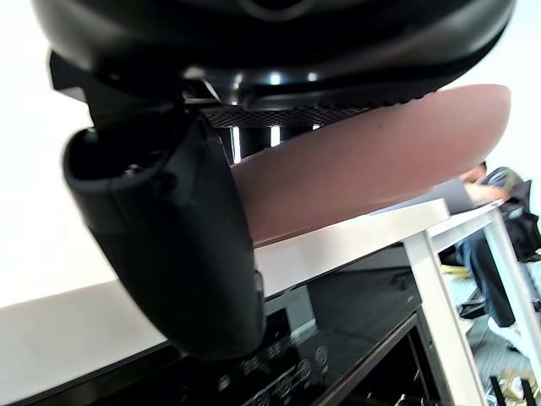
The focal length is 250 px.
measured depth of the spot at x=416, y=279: 0.419 metres
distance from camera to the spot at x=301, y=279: 0.213 metres
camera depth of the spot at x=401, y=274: 0.389 metres
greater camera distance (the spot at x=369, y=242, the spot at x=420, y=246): the spot at x=420, y=246
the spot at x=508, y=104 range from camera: 0.074 metres
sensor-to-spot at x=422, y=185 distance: 0.073 metres
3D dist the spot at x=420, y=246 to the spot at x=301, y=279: 0.337 metres
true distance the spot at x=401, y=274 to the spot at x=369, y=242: 0.138 metres
